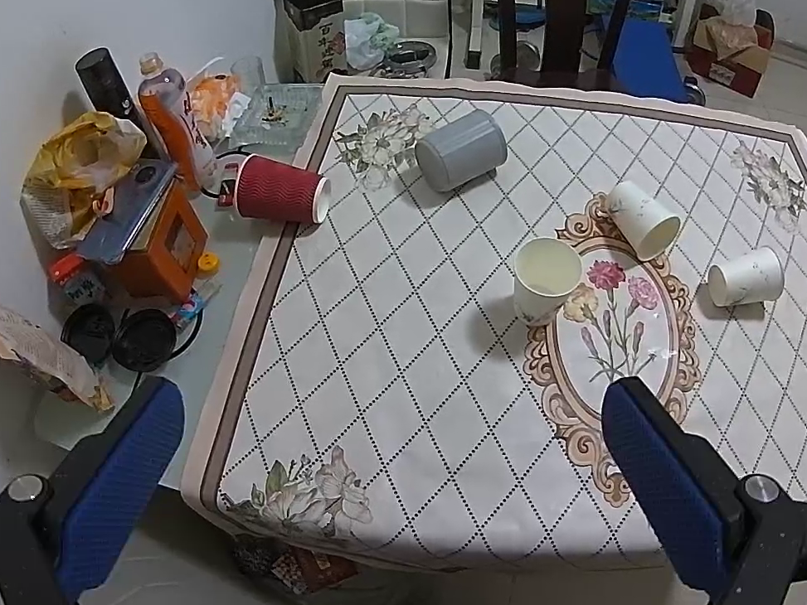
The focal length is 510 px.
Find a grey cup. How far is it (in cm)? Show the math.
Pixel: (461, 160)
Endpoints: (420, 171), (503, 133)
Size in pixels = sqrt((503 - 420)^2 + (171 - 133)^2) = 91 px
Real size: about 12.3 cm
Depth = focal length * real size / size in pixels = 510 * 12.3 / 91 = 68.9 cm
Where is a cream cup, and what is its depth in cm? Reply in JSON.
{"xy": [544, 280], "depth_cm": 50.8}
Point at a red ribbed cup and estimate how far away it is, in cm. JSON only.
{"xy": [280, 189], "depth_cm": 64.0}
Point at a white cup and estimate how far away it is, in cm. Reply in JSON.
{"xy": [644, 208], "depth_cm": 58.1}
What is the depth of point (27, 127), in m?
0.521
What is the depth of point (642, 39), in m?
1.789
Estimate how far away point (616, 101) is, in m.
0.805
